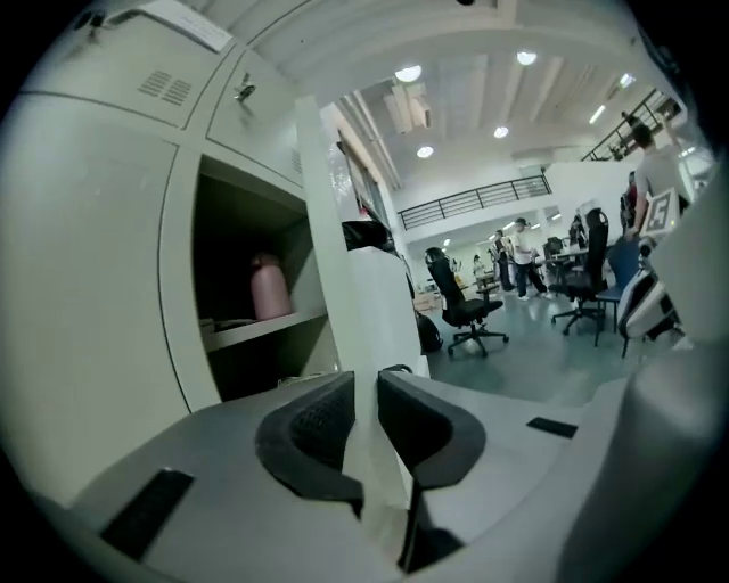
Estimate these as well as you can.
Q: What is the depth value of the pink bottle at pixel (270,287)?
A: 0.35 meters
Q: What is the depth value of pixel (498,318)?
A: 2.25 meters
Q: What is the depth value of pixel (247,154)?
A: 0.20 meters
